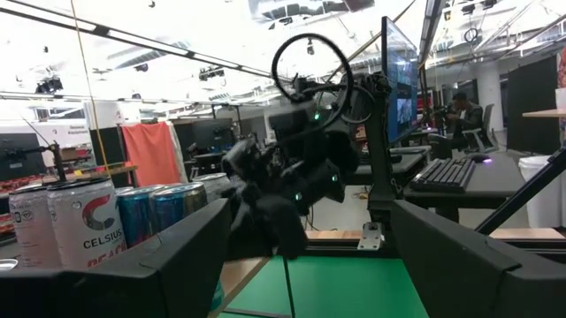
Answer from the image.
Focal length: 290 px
How far ahead of the fingertips, in the direction they point, is the white can at column 81, row 201? Answer in millimeters.
Answer:
141
Quick one: is the white can at column 81, row 201 leftward of the tool tip?
Answer:
Yep
